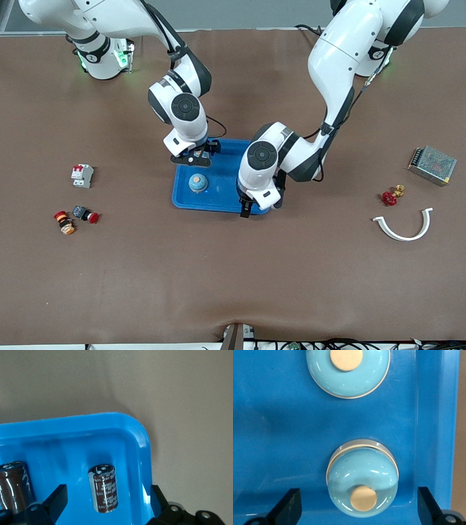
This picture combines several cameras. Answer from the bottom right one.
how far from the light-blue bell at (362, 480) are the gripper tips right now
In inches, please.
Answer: 0.8
